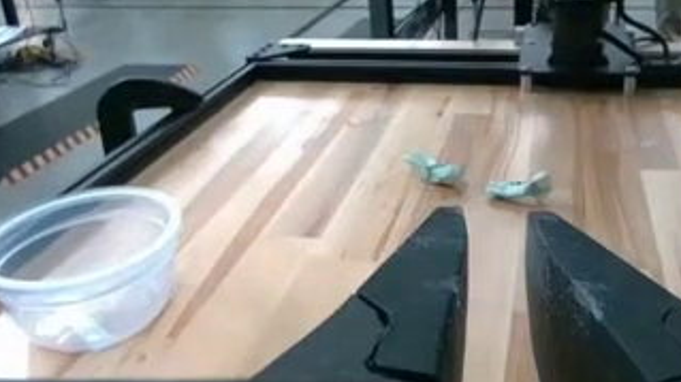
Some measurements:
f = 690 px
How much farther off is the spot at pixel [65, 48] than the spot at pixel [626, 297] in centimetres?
Depth difference is 389.4 centimeters.
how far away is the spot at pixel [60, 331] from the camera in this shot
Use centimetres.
Depth: 38.7 centimeters.
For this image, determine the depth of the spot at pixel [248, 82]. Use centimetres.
Its depth is about 79.5 centimeters.
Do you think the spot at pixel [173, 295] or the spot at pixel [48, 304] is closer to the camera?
Looks like the spot at pixel [48, 304].
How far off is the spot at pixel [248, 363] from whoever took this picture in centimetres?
37.5 centimeters from the camera.
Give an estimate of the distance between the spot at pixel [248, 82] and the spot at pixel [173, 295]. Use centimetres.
Looks like 40.0 centimeters.
